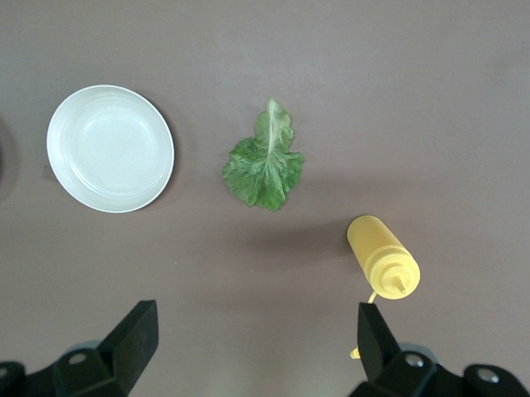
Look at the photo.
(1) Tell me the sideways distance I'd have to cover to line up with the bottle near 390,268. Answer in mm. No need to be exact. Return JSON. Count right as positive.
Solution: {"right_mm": 140}
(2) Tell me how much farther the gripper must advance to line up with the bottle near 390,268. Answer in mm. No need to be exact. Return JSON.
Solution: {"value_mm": 233}
